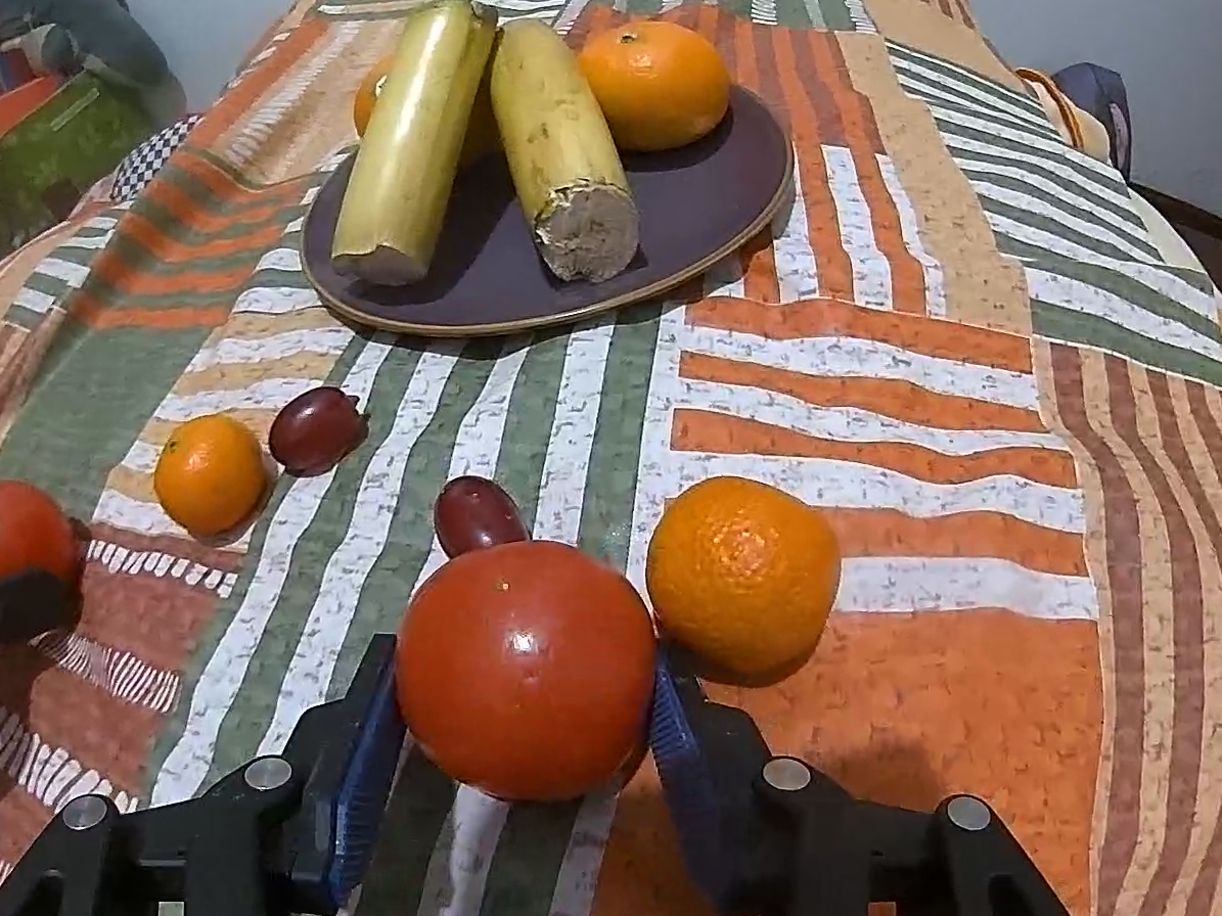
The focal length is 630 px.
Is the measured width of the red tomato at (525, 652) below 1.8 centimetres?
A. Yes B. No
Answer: B
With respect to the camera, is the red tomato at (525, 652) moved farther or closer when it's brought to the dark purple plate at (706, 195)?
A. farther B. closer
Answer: A
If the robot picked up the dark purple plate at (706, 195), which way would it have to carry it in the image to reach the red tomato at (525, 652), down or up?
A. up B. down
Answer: B
